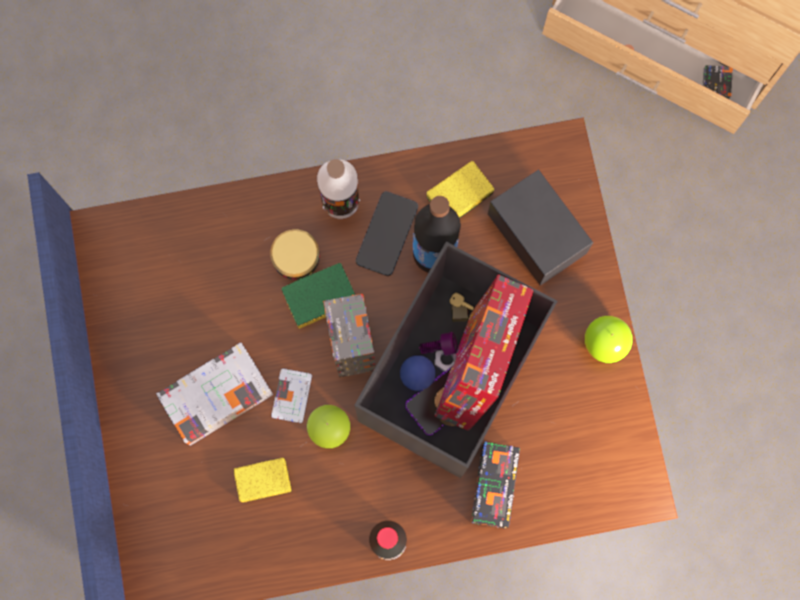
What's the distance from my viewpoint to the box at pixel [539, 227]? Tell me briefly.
Roughly 2.16m.
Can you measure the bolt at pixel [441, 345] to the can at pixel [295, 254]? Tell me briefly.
About 0.30m, straight-line.
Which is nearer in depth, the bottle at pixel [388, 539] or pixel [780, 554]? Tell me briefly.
It's the bottle at pixel [388, 539].
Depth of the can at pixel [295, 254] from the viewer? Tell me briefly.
The camera is 2.20m from the can at pixel [295, 254].
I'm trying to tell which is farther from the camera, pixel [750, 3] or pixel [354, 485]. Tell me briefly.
Pixel [750, 3] sits farther back.
